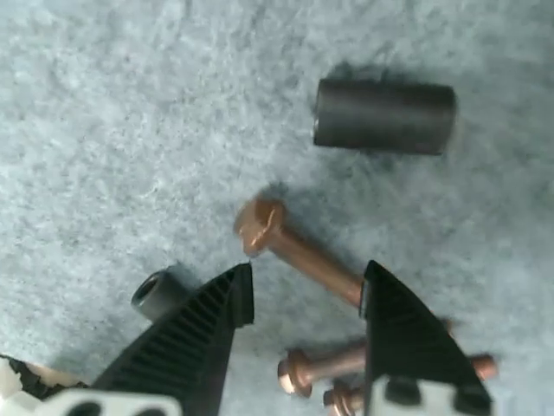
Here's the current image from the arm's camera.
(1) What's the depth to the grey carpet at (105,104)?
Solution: 0.127 m
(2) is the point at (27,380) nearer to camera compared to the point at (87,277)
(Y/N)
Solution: N
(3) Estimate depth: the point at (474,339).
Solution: 0.158 m
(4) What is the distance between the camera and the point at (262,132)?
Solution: 0.124 m
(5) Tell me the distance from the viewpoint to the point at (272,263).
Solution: 0.153 m
